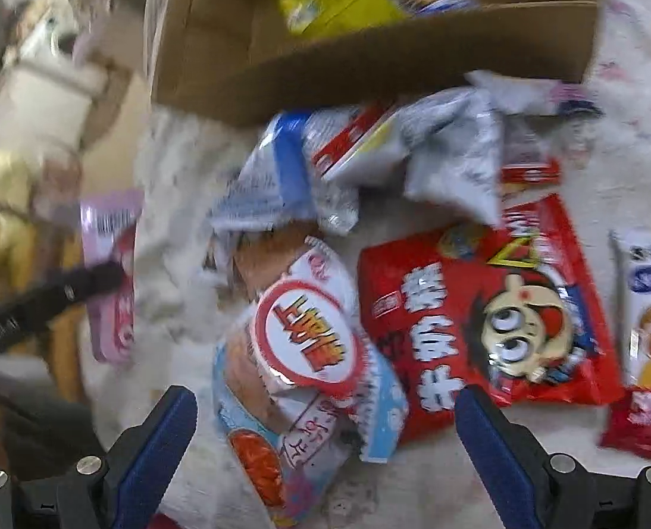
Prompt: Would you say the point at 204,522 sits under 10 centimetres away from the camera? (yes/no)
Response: No

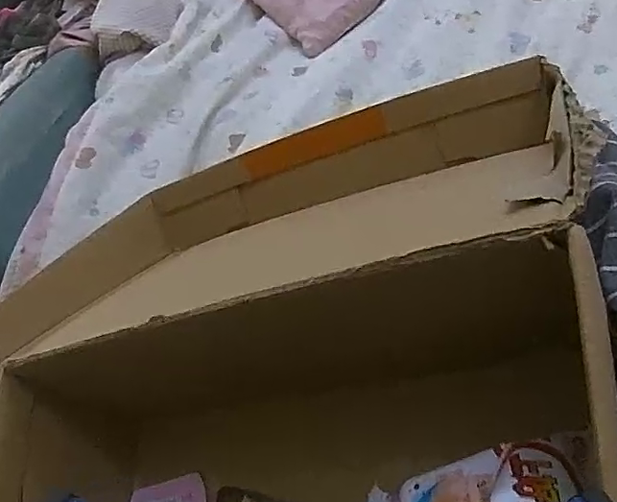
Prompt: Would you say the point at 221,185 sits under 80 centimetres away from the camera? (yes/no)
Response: Yes

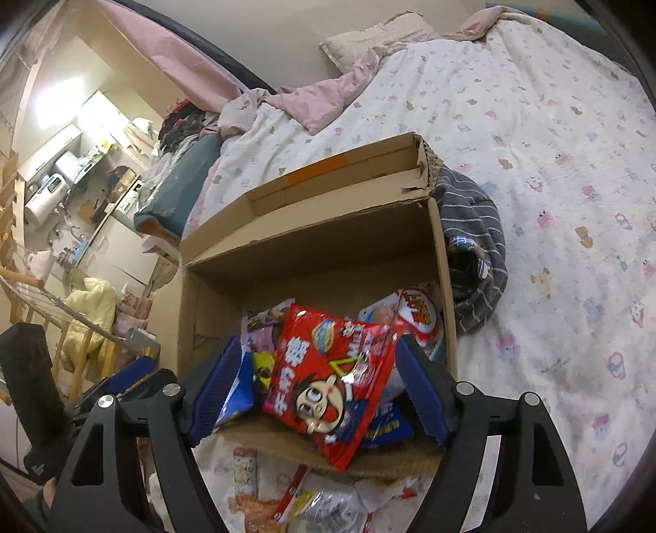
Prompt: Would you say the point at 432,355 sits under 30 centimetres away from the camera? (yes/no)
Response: Yes

